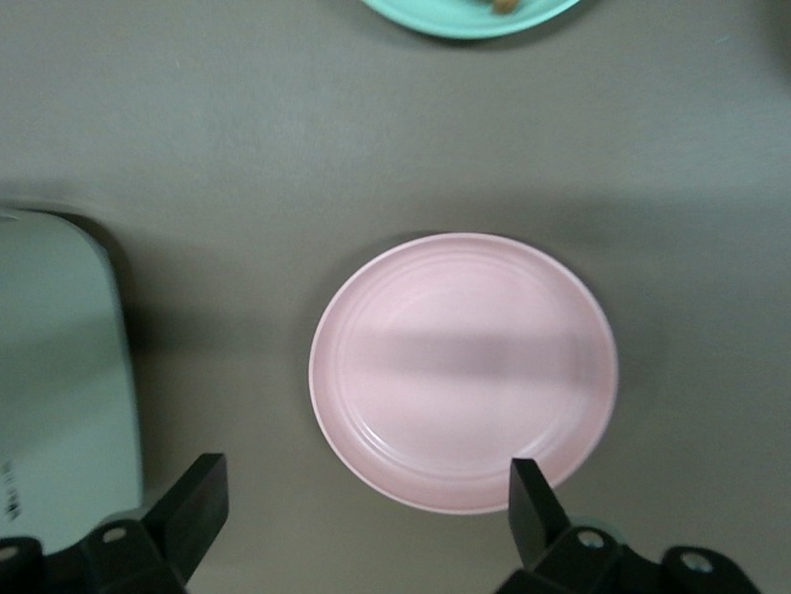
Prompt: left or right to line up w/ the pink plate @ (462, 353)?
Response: right

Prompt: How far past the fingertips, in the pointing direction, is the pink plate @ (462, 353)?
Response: approximately 16.7 cm

